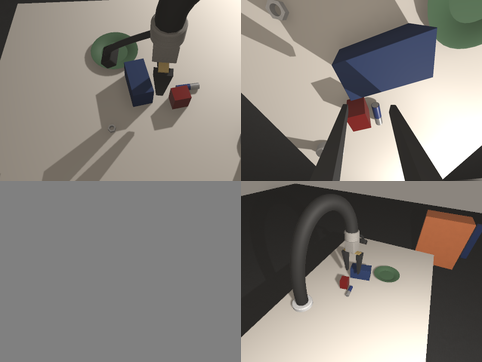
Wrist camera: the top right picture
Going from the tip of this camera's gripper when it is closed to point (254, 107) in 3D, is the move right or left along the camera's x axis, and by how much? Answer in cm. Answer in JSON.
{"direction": "left", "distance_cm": 117.5}

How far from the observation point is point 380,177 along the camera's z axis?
22.64 inches

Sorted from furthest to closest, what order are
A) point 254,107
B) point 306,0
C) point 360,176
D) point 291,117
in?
1. point 254,107
2. point 360,176
3. point 291,117
4. point 306,0

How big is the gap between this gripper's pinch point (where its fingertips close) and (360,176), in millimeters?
590

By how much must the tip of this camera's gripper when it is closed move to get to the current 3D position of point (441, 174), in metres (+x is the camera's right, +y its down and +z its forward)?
(0.440, 0.448, 0.431)

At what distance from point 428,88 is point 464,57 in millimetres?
77

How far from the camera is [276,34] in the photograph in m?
0.152

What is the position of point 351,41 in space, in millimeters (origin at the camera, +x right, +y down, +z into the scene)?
(-16, -76, 162)

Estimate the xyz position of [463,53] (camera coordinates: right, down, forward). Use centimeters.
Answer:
(17.8, -6.5, 18.0)

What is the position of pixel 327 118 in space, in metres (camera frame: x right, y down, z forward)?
(-0.086, 0.070, 0.264)

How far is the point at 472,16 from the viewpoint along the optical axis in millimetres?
145

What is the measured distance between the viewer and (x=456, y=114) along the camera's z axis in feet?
0.913

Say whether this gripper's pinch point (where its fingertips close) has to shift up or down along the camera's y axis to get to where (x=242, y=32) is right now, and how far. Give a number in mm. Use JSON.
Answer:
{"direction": "up", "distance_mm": 109}

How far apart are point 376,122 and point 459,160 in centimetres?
52.2

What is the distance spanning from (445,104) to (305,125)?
361mm

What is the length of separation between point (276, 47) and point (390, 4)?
17.9 centimetres

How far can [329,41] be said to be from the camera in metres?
0.160

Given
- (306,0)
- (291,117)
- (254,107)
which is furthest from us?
(254,107)

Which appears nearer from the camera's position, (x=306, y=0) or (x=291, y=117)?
(x=306, y=0)

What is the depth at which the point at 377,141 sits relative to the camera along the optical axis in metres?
0.344

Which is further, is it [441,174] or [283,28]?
[441,174]

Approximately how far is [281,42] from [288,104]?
0.434 feet

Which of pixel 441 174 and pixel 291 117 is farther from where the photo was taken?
pixel 441 174

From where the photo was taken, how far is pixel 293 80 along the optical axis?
0.198 metres

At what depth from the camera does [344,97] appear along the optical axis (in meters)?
0.228

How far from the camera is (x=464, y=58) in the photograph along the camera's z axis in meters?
0.186

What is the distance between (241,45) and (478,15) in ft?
1.144
